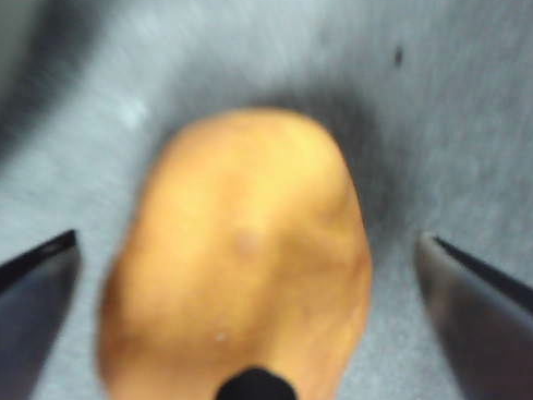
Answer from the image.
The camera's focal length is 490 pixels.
fingertips—the potato at (241,257) distance?
About 3.5 centimetres straight-line.
